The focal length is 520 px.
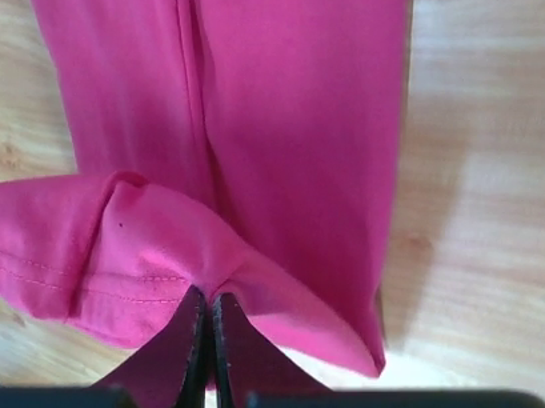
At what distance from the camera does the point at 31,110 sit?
12.18 inches

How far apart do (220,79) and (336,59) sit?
0.052m

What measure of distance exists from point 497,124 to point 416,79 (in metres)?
0.031

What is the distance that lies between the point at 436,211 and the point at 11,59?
257 mm

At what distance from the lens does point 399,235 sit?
218 millimetres

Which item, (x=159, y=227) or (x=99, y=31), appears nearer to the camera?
(x=159, y=227)

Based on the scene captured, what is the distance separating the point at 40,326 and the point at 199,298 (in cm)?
35.2

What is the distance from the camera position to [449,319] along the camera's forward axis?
0.726 ft

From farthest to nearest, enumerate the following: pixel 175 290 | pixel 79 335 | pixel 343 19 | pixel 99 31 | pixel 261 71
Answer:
pixel 79 335 → pixel 99 31 → pixel 261 71 → pixel 343 19 → pixel 175 290

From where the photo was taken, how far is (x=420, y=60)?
187mm

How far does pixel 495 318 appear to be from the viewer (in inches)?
8.30

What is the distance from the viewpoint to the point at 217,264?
0.154 meters

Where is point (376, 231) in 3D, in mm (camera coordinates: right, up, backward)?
(42, -11, -215)

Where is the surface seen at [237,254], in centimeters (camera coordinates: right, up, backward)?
(-1.1, -1.6, -16.2)

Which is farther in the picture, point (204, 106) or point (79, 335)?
point (79, 335)

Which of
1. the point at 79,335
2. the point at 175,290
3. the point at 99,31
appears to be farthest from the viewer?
the point at 79,335

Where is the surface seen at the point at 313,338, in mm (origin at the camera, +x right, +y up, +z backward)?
(15, -49, -189)

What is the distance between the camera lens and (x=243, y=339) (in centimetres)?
9.9

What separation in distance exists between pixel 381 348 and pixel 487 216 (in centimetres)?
7.8

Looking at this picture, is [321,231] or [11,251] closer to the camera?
[11,251]

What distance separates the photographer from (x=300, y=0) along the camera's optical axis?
0.634 feet

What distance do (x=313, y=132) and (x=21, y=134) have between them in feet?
0.702

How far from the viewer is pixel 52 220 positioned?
18.9 cm
